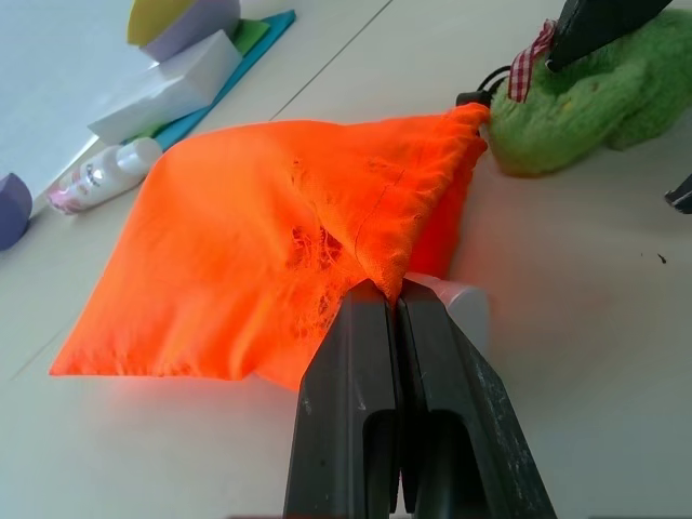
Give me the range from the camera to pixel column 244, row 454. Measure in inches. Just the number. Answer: 5.8
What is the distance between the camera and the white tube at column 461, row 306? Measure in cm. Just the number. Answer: 10.3
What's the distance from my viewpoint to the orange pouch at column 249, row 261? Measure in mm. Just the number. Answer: 158
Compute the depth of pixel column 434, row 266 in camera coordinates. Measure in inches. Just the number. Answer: 5.4
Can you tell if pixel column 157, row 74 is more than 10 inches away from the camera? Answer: Yes.
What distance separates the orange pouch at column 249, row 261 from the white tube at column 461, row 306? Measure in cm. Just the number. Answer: 8.5
